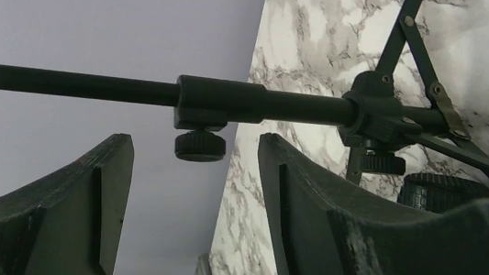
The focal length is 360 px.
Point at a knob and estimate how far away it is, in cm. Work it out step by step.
Location: (199, 146)
Endpoints: (175, 146), (225, 146)
Span in pixels = 225 - 175 = 50 px
Actual span ~ 2.1 cm
Depth = focal length * actual span / span in pixels = 360 * 2.1 / 50 = 15.1 cm
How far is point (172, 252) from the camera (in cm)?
66.9
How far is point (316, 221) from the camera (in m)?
0.071
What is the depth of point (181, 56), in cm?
56.0
